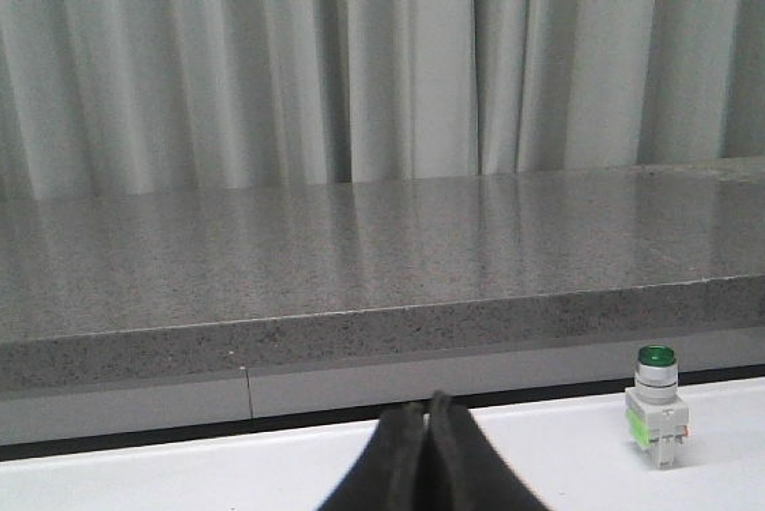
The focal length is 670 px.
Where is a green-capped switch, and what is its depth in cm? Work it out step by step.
Pixel: (655, 425)
Endpoints: (642, 348), (670, 466)
Size in the image = √((670 − 642)² + (466 − 348)²) = 121 px
Real size ≈ 8.5 cm
Depth = focal length × real size ÷ size in the image = 670 × 8.5 ÷ 121 = 47.1 cm
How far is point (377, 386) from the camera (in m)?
0.541
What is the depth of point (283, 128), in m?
1.103
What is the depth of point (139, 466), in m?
0.495
